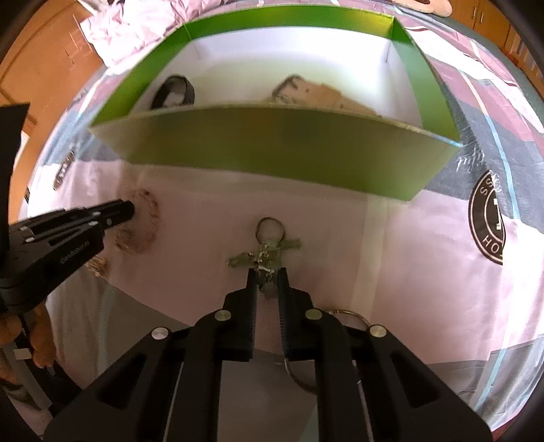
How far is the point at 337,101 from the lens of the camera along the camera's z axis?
94 millimetres

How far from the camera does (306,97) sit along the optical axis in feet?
0.32

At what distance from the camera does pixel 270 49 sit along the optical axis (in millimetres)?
204

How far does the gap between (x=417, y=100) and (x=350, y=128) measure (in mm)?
93

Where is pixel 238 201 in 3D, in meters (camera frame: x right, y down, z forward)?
(-0.022, -0.015, 0.150)

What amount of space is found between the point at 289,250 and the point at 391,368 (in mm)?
96

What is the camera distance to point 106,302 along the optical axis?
0.15 m

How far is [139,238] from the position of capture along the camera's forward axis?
0.16 m

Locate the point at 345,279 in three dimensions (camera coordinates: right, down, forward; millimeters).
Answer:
(48, 36, 122)

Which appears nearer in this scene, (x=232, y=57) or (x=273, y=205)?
(x=273, y=205)

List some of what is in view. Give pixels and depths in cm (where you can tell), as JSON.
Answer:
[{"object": "metal ring", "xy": [350, 314]}, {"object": "box", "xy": [272, 143], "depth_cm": 11.1}, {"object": "beige strap", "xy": [323, 95], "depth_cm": 9.6}, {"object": "bracelet", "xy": [142, 224]}]

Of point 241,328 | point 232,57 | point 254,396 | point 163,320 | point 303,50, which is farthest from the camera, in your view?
point 232,57

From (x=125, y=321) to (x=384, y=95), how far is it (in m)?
0.33

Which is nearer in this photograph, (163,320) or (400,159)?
(400,159)

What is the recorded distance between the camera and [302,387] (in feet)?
0.34

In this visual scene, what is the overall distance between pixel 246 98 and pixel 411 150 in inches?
6.48

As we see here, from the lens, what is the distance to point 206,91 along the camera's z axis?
0.20 m

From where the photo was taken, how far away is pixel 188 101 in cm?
17.8
